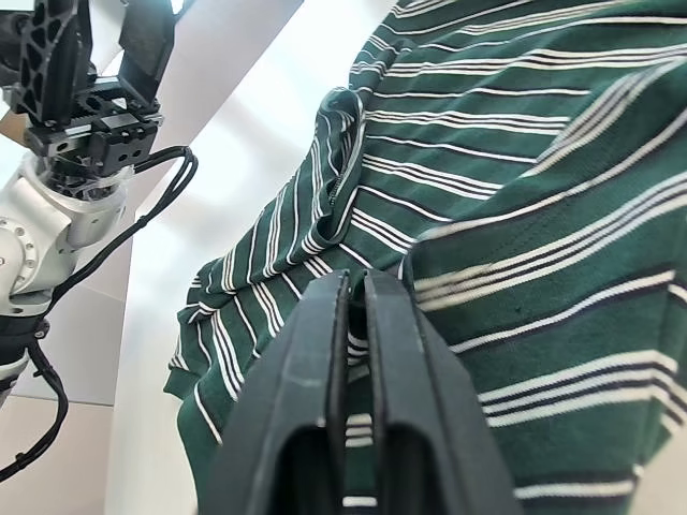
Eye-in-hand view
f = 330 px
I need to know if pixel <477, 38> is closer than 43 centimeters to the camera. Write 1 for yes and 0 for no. 1
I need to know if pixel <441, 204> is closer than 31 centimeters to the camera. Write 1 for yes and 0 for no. 1
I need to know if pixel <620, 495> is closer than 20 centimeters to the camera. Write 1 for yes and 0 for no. 1
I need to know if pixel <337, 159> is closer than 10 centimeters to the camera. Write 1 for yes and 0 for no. 0
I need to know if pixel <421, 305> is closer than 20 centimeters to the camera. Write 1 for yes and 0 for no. 1
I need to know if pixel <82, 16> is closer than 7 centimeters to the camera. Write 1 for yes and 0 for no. 0
